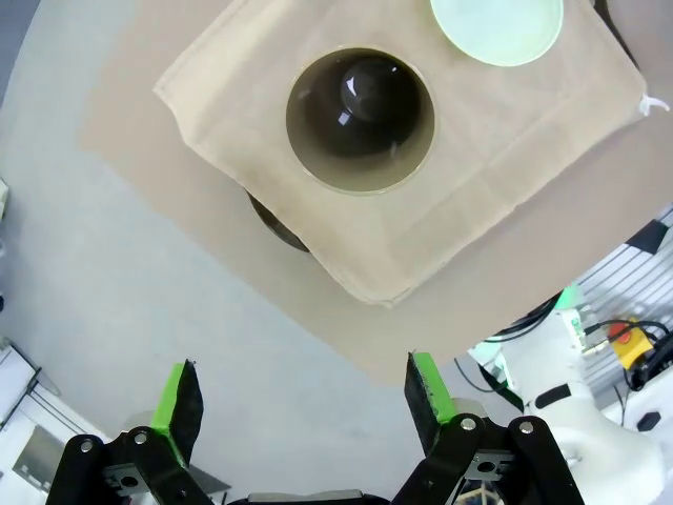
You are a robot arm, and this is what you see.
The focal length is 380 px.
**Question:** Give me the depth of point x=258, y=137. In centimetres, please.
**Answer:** 36.9 centimetres

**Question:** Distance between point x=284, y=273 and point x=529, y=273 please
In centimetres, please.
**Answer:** 30.1 centimetres

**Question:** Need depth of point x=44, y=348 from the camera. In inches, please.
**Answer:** 84.0 inches

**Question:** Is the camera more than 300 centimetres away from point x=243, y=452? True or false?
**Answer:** False

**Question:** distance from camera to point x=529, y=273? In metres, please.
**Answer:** 0.419 metres

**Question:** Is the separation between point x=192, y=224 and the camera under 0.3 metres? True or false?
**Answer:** False

